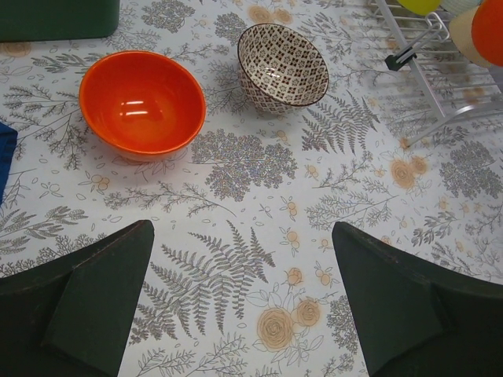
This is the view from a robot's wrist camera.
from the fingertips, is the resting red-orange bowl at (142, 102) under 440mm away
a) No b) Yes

b

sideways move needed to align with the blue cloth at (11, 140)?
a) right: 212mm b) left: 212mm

b

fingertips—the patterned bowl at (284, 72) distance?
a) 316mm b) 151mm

a

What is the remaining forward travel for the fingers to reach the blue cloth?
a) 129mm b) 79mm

a

